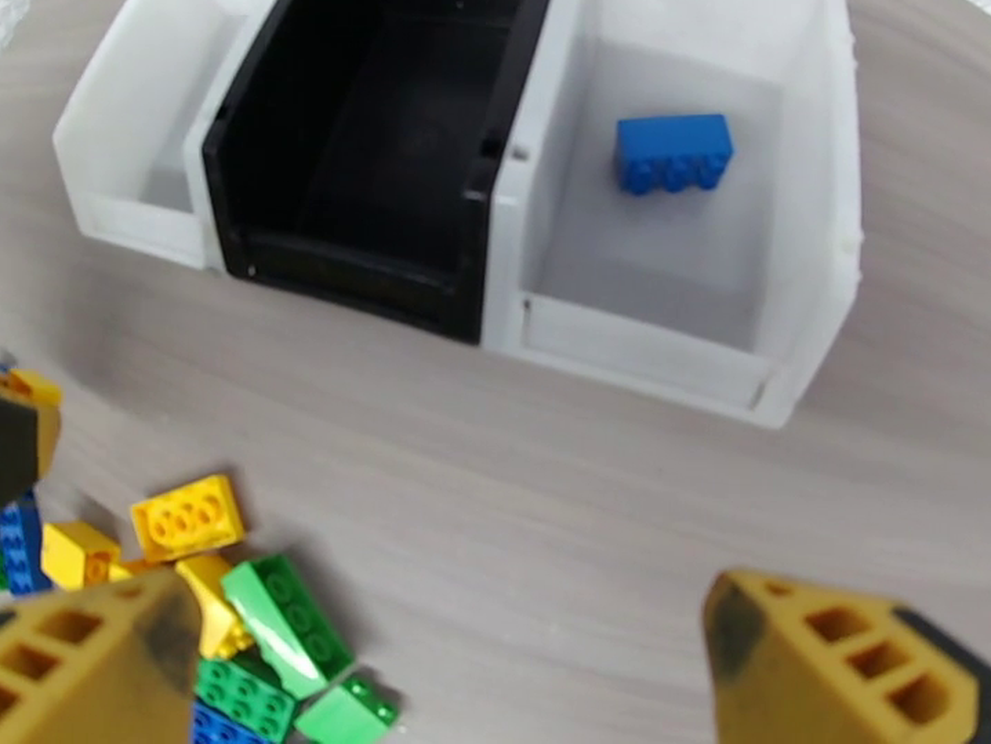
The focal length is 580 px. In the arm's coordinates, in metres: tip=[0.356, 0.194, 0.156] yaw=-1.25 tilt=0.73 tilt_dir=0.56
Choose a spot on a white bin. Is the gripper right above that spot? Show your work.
White bin: pixel (823, 181)
Going straight down, the gripper lands at: (543, 526)
Error right in the picture ≈ 0.112 m
Error up in the picture ≈ 0.115 m
Picture right, in the arm's axes = (cos(yaw), sin(yaw)) = (cos(-1.25), sin(-1.25)) = (0.315, -0.949)
Picture up, in the arm's axes = (-sin(yaw), cos(yaw)) = (0.949, 0.315)
Move = error right * picture right + error up * picture up = 0.112 * (0.315, -0.949) + 0.115 * (0.949, 0.315) = (0.144, -0.070) m
Target = tip + move = (0.356, 0.194) + (0.144, -0.070) = (0.500, 0.124) m
Distance to move = sqrt(0.144^2 + (-0.070)^2) = 0.160 m
Lined up (within 0.02 m)? 0.160 >= 0.02, so no
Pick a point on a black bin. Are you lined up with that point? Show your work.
Black bin: pixel (380, 140)
Going straight down, the gripper lands at: (543, 526)
Error right in the picture ≈ -0.071 m
Error up in the picture ≈ 0.180 m
Picture right, in the arm's axes = (cos(yaw), sin(yaw)) = (cos(-1.25), sin(-1.25)) = (0.315, -0.949)
Picture up, in the arm's axes = (-sin(yaw), cos(yaw)) = (0.949, 0.315)
Move = error right * picture right + error up * picture up = -0.071 * (0.315, -0.949) + 0.180 * (0.949, 0.315) = (0.148, 0.124) m
Target = tip + move = (0.356, 0.194) + (0.148, 0.124) = (0.504, 0.318) m
Distance to move = sqrt(0.148^2 + 0.124^2) = 0.193 m
Lined up (within 0.02 m)? 0.193 >= 0.02, so no
